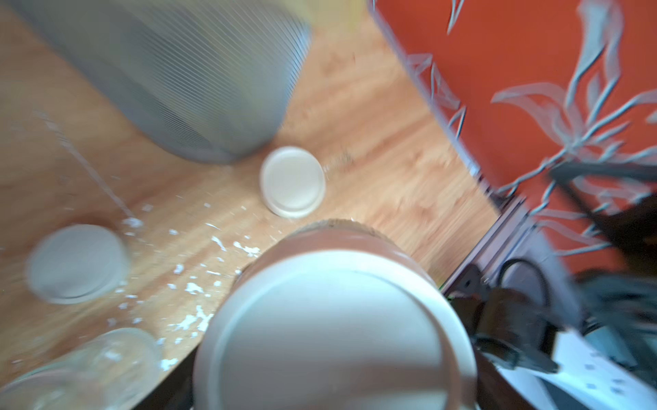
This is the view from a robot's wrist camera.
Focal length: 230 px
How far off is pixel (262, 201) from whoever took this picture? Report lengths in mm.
The depth is 347 millimetres.
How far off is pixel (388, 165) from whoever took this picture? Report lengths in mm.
The depth is 434 millimetres.
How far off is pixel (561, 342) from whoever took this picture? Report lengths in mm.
The depth is 277 millimetres.
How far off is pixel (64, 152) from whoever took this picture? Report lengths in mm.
The depth is 283 millimetres.
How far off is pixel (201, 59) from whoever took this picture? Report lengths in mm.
The depth is 158 millimetres.
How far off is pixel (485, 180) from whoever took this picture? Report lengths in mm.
The depth is 564 millimetres.
